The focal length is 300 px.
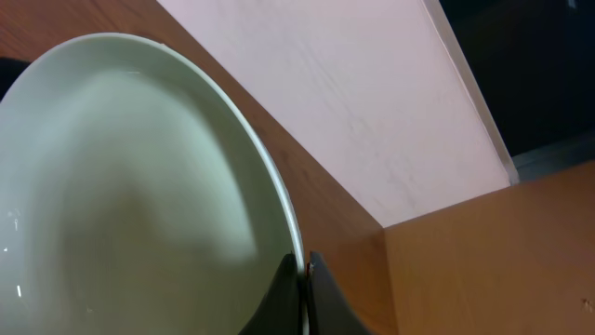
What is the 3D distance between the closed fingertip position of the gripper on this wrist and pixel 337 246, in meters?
0.59

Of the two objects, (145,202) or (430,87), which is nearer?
(145,202)

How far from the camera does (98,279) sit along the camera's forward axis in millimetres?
143

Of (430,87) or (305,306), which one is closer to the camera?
(305,306)

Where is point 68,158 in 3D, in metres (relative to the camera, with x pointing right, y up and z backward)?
(-0.108, 0.004, -0.142)

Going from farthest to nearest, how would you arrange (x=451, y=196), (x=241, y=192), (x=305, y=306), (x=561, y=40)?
(x=451, y=196) → (x=561, y=40) → (x=241, y=192) → (x=305, y=306)

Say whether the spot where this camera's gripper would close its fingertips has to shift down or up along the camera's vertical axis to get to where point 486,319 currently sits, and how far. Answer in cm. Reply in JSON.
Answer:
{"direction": "down", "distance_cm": 29.2}

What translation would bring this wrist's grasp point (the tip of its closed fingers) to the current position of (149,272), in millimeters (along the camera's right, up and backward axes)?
(-64, -12, -38)

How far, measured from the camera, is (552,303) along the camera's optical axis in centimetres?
58.7

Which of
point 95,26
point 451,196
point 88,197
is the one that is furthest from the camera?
point 451,196

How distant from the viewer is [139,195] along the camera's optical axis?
0.431 ft

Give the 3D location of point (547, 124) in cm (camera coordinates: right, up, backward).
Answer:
(58.1, 9.7, -68.7)

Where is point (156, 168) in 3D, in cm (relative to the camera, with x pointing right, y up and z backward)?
(-5.8, -0.1, -12.7)

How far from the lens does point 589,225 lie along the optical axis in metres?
0.63

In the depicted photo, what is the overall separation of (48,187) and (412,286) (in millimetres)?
817

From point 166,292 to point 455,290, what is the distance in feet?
2.50

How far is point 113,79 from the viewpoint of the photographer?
12.7 cm

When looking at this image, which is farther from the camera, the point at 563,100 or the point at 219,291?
the point at 563,100

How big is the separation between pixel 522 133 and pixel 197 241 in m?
0.83

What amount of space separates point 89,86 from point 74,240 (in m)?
0.07

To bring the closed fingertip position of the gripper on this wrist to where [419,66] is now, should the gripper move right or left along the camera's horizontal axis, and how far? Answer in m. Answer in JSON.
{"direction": "right", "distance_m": 0.242}

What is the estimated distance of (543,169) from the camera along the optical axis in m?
0.75

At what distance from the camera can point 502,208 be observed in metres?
0.76

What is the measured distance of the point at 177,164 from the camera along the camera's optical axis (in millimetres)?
124

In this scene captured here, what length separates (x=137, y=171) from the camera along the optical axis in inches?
5.15

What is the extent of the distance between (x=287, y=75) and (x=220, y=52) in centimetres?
13.5

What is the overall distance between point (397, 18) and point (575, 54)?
1.246 feet
